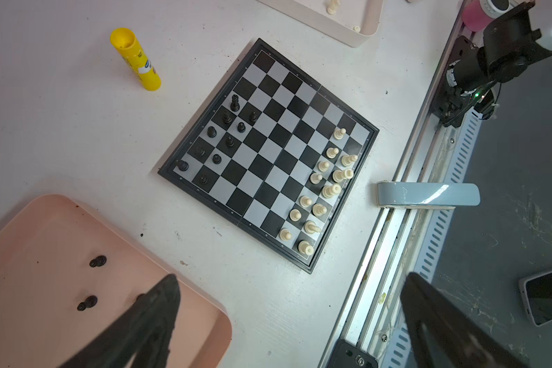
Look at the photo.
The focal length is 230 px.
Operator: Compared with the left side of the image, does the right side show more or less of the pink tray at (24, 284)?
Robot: less
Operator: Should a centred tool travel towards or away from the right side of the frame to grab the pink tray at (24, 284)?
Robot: away from
